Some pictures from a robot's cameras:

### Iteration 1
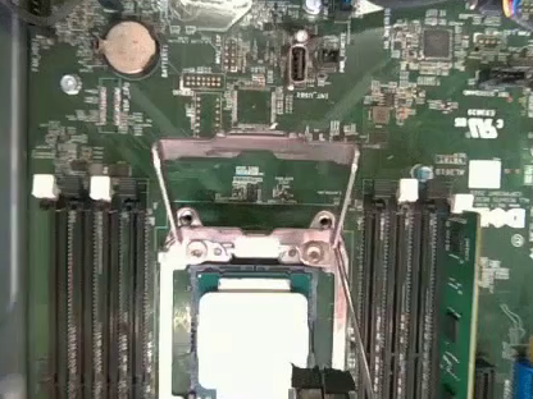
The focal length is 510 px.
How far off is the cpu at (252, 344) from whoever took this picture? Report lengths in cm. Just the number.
20

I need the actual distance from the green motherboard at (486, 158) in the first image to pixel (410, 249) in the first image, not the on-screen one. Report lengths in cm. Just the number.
5


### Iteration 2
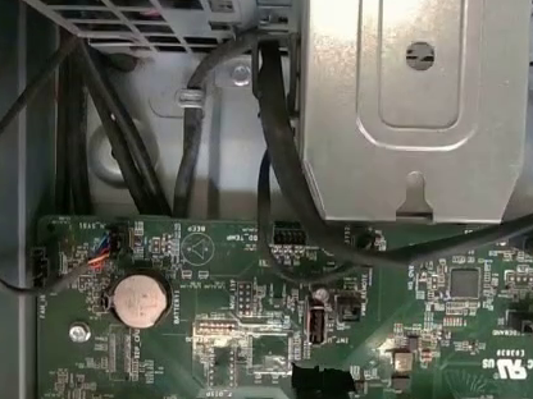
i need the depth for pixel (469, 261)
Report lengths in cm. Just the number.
19

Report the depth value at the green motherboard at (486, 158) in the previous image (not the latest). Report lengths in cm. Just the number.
21


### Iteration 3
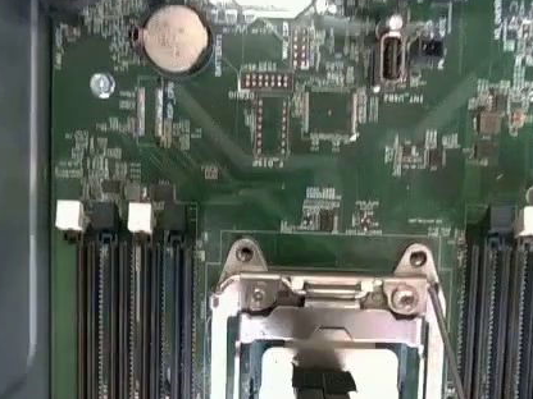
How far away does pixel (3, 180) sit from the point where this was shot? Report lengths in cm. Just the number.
14

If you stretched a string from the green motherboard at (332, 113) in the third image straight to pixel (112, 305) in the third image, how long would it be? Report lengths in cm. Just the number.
9


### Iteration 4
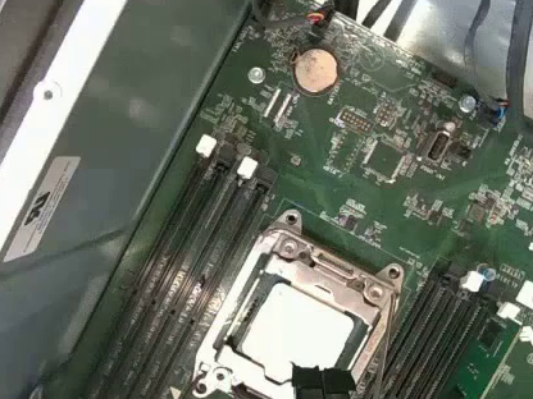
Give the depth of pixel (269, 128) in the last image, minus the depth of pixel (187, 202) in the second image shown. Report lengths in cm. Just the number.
4

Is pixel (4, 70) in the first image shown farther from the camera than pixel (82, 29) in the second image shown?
Yep

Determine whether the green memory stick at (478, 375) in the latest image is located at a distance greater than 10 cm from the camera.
Yep

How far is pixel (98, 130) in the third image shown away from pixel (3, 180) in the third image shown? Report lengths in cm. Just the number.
3

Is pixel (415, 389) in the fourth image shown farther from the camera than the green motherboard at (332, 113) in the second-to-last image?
Yep

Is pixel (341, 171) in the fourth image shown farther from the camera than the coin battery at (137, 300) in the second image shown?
Yep

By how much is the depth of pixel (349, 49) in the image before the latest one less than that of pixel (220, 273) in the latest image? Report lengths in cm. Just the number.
9

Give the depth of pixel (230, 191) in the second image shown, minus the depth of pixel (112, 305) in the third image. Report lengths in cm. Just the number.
4

